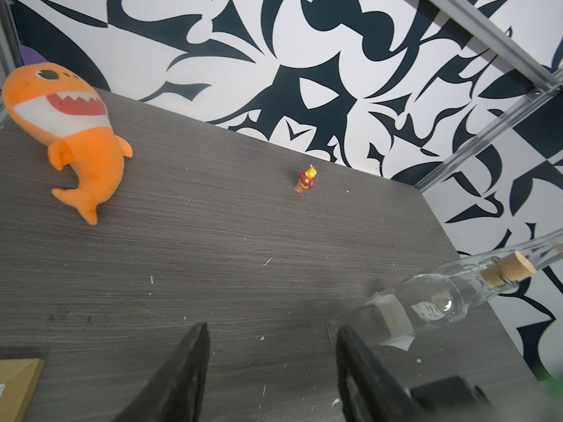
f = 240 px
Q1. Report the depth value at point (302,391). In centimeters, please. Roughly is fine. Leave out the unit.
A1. 34

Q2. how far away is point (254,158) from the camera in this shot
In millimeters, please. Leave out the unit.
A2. 571

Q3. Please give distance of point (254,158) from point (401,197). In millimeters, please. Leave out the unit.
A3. 527

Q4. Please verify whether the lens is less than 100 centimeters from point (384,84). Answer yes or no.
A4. yes

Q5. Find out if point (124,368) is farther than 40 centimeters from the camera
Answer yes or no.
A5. no

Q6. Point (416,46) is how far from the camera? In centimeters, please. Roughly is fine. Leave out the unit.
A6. 55

